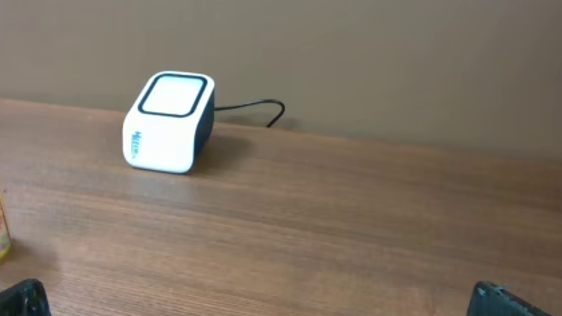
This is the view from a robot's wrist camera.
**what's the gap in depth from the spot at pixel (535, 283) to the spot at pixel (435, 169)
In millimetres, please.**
around 178 millimeters

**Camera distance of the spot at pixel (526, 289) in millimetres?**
around 377 millimeters

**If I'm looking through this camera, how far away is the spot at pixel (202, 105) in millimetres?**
around 520 millimeters

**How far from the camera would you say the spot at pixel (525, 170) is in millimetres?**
around 576 millimeters

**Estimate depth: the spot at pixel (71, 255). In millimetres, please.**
around 375 millimeters

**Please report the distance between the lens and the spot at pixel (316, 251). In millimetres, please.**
around 404 millimeters

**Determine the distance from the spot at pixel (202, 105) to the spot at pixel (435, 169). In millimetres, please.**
around 305 millimeters

